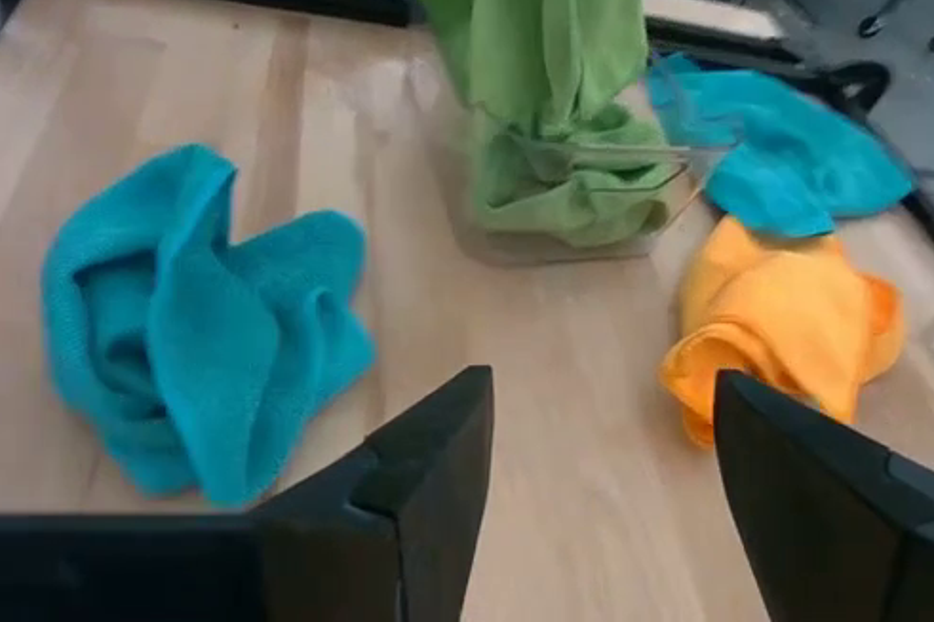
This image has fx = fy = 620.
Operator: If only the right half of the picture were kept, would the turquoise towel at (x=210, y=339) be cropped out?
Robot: Yes.
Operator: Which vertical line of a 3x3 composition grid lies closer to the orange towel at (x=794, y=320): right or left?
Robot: Right.
